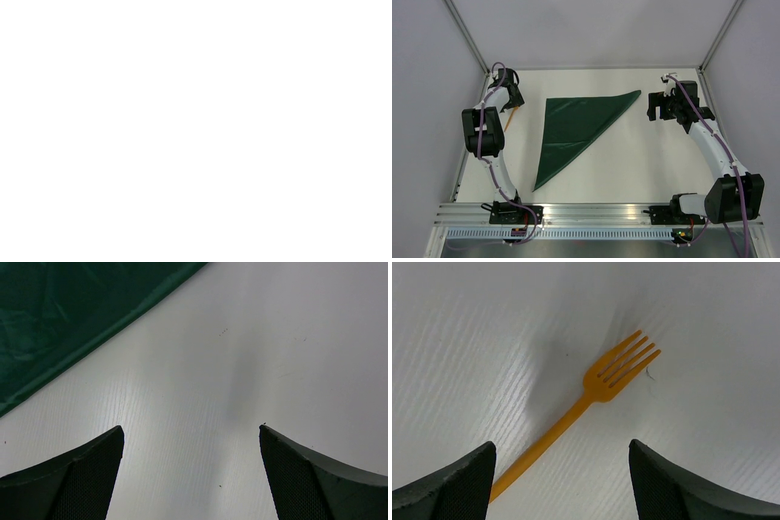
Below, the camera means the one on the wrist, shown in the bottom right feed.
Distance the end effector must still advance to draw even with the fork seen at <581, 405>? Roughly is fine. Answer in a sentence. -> Measured along the approach axis, the fingertips are short of the fork seen at <581, 405> by 0.03 meters.
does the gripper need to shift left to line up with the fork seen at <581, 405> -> No.
